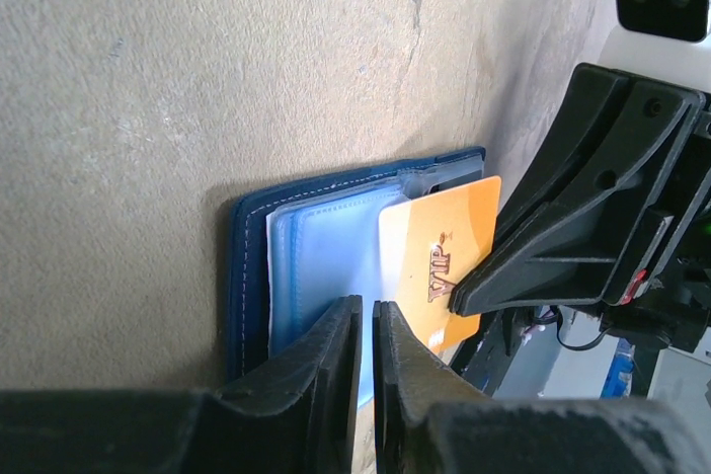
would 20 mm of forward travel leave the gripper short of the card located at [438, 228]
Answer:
Yep
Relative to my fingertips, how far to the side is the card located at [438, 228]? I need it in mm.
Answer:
26 mm right
